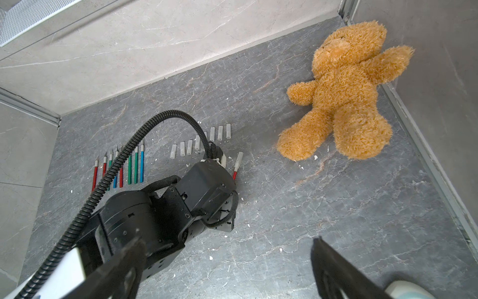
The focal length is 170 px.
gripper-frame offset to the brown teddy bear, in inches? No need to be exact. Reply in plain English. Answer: Relative to the gripper's fingertips, the brown teddy bear is positioned 10in right, 3in up and 12in forward.
